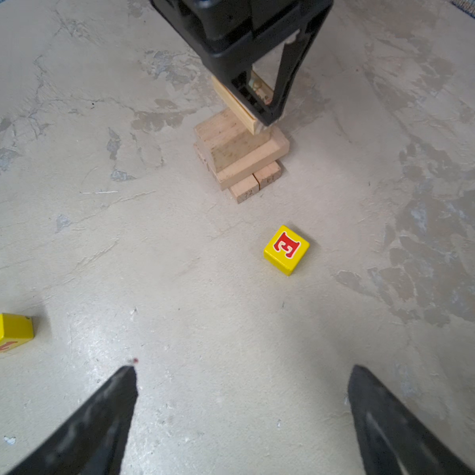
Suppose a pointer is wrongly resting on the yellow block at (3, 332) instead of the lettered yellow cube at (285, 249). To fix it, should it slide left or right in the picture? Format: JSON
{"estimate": "right"}

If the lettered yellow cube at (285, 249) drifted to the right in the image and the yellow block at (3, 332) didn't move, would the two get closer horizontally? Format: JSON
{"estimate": "no"}

